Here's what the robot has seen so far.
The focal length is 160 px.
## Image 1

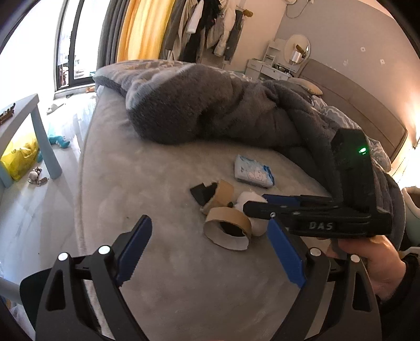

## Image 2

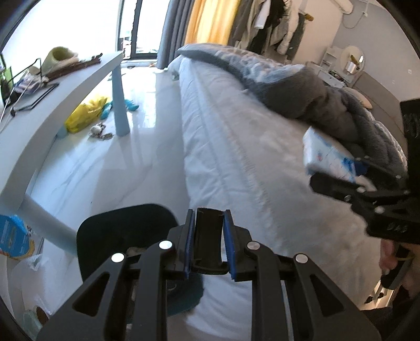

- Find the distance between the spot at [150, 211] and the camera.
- roughly 31.3 cm
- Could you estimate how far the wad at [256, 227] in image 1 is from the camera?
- roughly 16.8 cm
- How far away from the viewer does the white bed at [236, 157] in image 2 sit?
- roughly 22.9 cm
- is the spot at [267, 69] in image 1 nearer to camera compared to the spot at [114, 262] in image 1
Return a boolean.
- false
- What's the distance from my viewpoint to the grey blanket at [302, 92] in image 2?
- roughly 26.5 cm
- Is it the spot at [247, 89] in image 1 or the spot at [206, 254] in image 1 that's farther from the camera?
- the spot at [247, 89] in image 1
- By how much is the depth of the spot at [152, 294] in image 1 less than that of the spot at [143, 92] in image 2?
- 102.0 cm
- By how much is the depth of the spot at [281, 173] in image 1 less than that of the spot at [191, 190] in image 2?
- 5.2 cm
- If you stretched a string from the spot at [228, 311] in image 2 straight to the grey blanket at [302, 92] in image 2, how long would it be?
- roughly 40.5 cm
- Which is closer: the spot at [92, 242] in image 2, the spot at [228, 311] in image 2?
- the spot at [228, 311] in image 2
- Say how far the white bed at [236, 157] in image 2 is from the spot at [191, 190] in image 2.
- roughly 17.9 cm
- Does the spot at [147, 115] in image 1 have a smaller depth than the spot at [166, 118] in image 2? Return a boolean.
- true
